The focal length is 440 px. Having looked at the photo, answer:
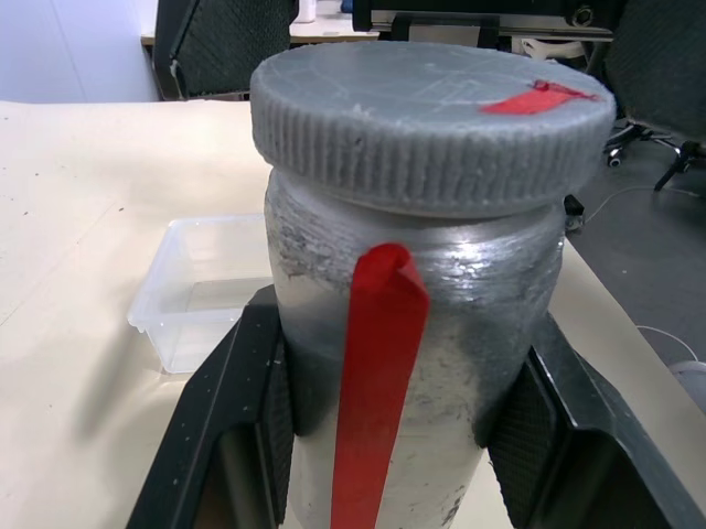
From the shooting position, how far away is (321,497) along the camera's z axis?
86mm

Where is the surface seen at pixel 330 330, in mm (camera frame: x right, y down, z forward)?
(-3, 9, 61)

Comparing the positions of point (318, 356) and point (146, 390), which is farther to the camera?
point (146, 390)

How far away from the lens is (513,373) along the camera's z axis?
0.217ft

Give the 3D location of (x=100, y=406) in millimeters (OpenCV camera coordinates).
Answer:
(-128, 73, 222)

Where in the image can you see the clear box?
(211,292)

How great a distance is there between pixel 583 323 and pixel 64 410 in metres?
0.30

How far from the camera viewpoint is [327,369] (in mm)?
65

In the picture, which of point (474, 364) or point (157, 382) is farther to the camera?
point (157, 382)

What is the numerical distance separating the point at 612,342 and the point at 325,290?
0.845 feet

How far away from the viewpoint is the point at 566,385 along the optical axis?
6.2 centimetres

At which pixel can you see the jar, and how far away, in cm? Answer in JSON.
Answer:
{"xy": [408, 364], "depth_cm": 5.8}

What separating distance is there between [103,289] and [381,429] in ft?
0.97

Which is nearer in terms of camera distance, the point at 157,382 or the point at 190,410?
the point at 190,410

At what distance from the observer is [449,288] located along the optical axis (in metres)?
0.06

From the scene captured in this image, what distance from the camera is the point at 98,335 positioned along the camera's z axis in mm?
263

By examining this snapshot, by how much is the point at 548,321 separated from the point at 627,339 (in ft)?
0.75

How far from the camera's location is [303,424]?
76mm

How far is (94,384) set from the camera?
233mm
